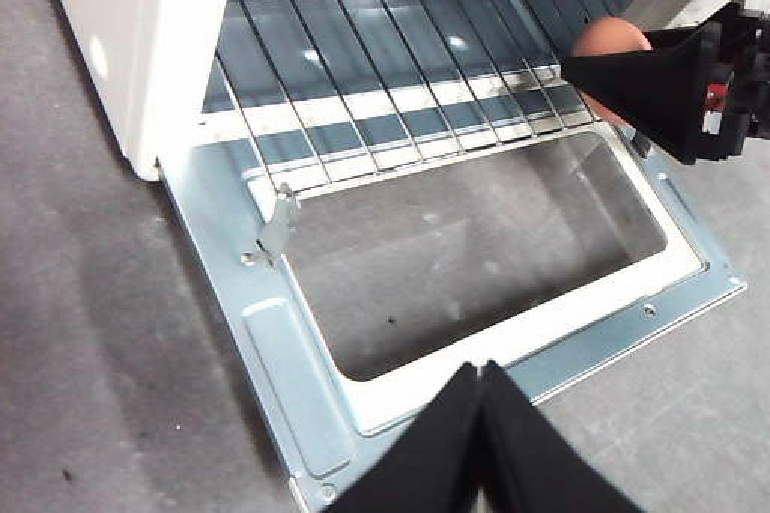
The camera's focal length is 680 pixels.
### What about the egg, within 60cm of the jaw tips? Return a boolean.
true

